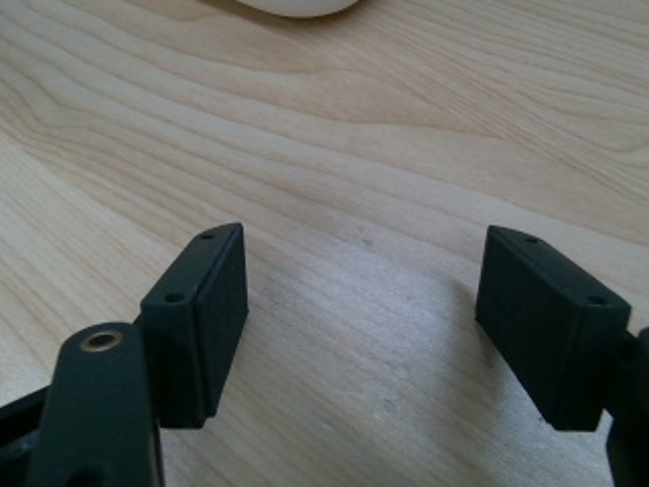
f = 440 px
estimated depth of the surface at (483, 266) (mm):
91
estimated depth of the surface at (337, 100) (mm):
142
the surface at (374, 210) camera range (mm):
121
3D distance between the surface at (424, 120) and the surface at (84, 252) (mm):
105
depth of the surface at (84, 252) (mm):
115
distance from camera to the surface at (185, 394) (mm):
68
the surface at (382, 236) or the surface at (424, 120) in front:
surface at (382, 236)
